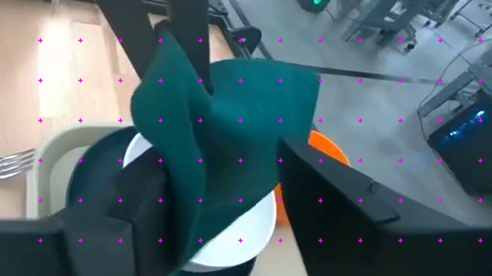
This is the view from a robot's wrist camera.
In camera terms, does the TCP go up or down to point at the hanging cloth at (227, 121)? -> up
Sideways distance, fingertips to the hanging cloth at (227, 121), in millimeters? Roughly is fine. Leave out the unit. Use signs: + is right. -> -1
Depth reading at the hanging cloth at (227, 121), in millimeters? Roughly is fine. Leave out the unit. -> 101
